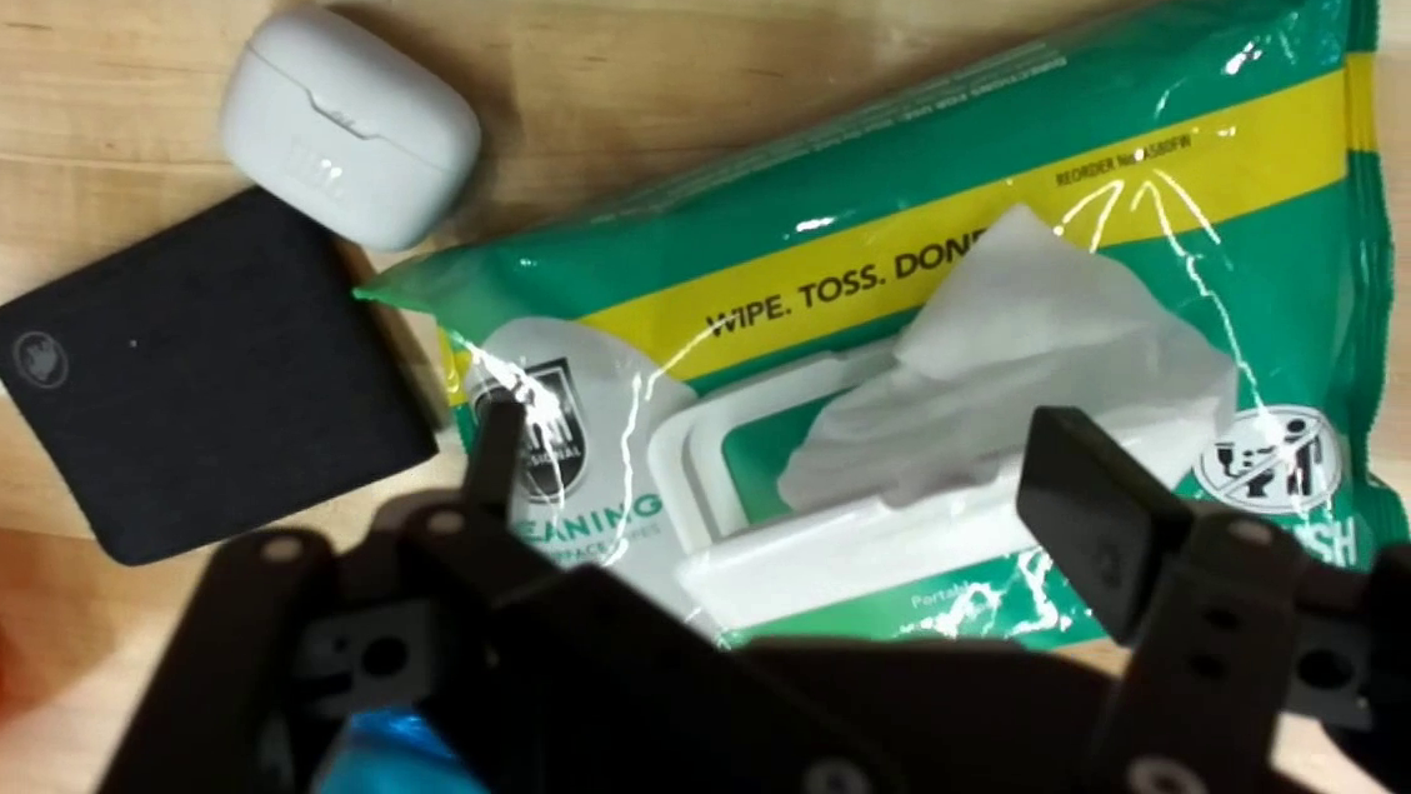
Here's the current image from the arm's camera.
width of the pale earbud case seen at <350, 125>?
[A] 26 mm
[B] 61 mm
[C] 17 mm
[D] 40 mm
B
Nearer to camera: the crumpled white wipe seen at <974, 394>, or the black wallet seen at <210, 380>?
[A] the black wallet
[B] the crumpled white wipe
B
What is the true 3D distance from the pale earbud case seen at <350, 125> to the crumpled white wipe seen at <974, 394>?
[A] 36 mm
[B] 59 mm
[C] 96 mm
[D] 156 mm
D
